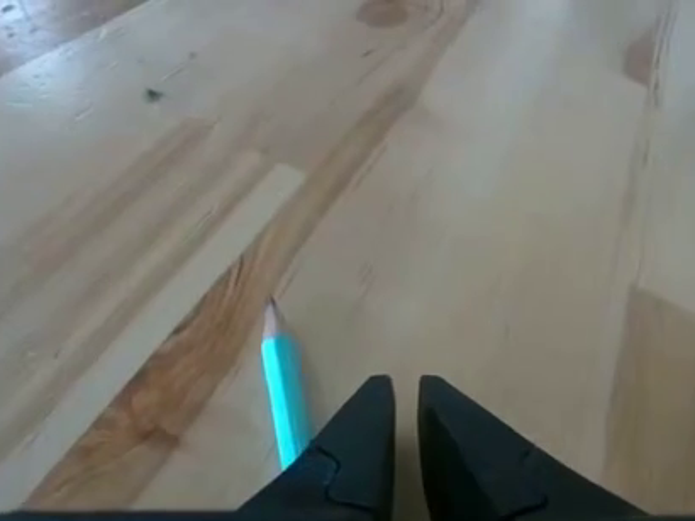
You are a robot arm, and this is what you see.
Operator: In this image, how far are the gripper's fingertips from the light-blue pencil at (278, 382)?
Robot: My estimate: 26 millimeters.
